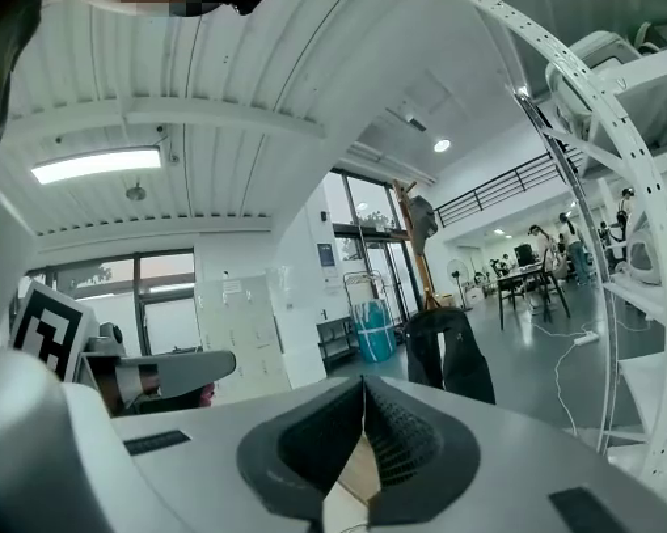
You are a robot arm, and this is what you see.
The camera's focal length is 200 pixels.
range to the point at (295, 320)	264 centimeters
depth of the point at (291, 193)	256 centimeters
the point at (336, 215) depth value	448 centimeters
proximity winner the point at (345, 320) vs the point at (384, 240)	The point at (345, 320)
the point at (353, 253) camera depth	438 centimeters
